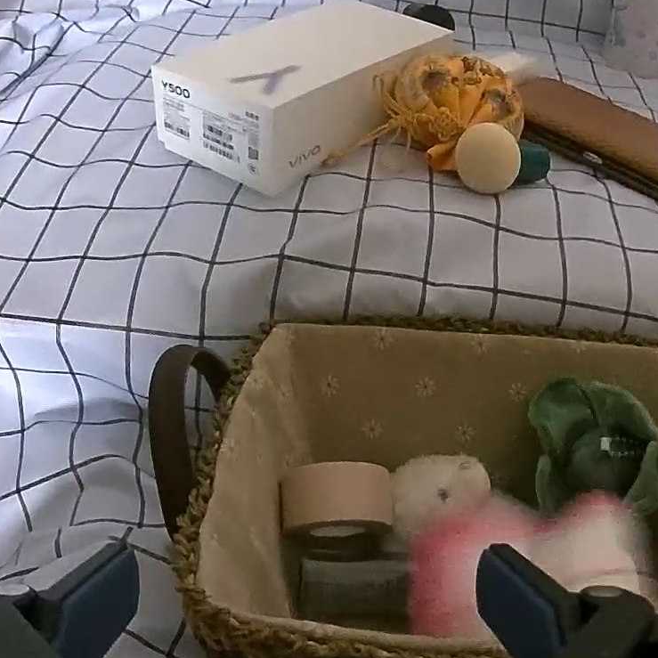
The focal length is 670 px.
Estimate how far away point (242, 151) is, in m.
0.323
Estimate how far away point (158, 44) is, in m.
0.458
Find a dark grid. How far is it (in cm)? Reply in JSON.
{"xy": [5, 244], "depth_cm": 32.0}
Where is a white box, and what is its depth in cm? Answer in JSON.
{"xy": [263, 103], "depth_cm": 29.7}
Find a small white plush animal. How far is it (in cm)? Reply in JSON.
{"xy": [431, 485], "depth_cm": 27.8}
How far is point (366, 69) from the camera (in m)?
0.332
